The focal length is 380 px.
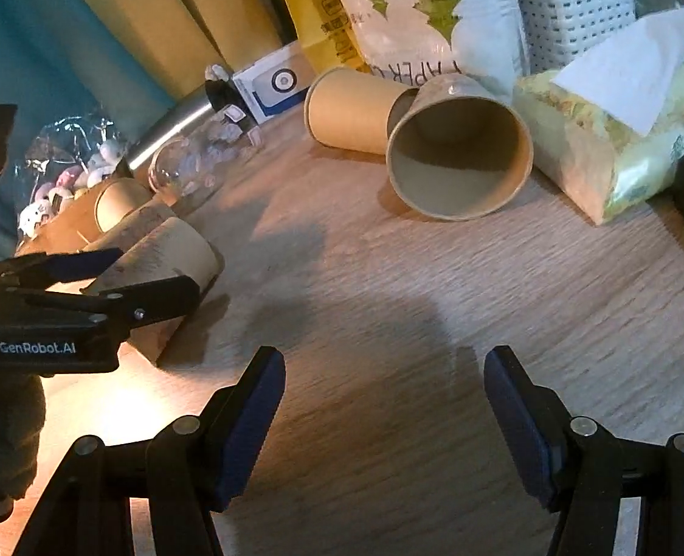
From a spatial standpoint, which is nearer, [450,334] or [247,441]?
[247,441]

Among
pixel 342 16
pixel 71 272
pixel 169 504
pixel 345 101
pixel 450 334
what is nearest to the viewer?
pixel 169 504

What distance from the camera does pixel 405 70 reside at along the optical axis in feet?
0.804

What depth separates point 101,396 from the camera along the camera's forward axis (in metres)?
0.235

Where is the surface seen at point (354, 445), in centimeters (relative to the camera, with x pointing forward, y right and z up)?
(14.5, 0.4, -7.0)

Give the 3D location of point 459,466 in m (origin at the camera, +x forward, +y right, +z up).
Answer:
(0.121, 0.041, -0.071)

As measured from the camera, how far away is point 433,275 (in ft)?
0.600

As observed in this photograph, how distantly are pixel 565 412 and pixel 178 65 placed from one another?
1.742ft

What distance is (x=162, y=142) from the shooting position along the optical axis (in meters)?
0.412

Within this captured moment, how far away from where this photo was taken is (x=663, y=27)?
9.2 cm

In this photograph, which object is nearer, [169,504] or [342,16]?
[169,504]

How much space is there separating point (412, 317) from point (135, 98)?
478 millimetres

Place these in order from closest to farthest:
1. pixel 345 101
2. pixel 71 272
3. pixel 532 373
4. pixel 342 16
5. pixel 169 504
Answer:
pixel 169 504
pixel 532 373
pixel 71 272
pixel 345 101
pixel 342 16

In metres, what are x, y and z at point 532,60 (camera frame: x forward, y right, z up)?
(0.206, 0.131, 0.153)

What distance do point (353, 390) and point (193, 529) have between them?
4.52 inches

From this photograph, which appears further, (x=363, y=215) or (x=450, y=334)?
(x=363, y=215)

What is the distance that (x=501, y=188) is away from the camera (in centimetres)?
18.9

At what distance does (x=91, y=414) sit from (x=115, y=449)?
0.214 metres

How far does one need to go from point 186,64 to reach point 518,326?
19.36 inches

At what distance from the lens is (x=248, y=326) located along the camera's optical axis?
0.217 metres

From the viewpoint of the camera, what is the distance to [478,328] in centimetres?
15.4

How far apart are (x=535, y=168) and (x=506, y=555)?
0.202 meters

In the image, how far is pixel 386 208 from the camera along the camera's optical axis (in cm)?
23.3
